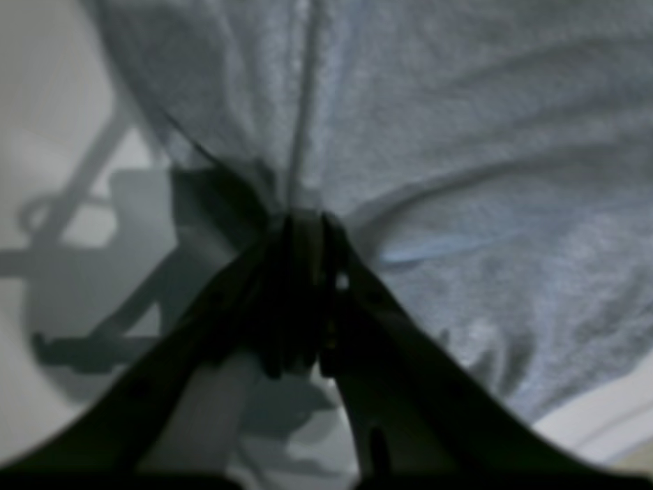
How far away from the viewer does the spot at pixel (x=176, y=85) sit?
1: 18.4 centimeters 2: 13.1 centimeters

2

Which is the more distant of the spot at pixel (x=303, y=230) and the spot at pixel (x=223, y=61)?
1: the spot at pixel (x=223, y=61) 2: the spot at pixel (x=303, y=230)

1

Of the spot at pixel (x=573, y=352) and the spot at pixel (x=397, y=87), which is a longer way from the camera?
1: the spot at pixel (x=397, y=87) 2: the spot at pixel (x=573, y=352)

2

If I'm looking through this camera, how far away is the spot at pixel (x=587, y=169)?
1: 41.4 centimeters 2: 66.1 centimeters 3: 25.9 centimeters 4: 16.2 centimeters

4

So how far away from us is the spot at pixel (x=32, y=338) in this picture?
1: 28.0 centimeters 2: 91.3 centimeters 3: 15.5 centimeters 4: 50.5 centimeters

3

